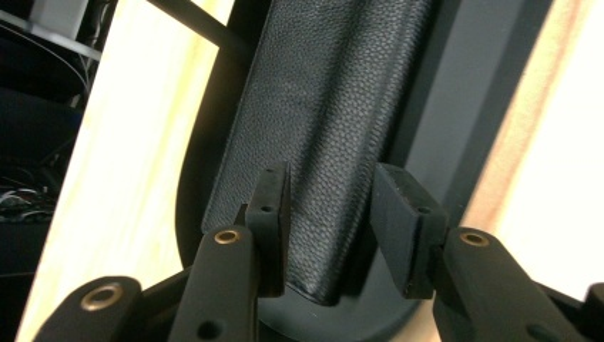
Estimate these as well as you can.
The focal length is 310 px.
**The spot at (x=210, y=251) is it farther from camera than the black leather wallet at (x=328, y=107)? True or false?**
false

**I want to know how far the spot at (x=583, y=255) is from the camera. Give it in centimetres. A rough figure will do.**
roughly 12 centimetres

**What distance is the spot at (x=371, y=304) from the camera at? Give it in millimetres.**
roughly 156 millimetres

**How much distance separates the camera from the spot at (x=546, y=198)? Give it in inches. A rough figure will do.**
roughly 5 inches

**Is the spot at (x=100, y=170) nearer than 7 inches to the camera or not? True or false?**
false

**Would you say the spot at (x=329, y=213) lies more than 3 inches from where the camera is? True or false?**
true

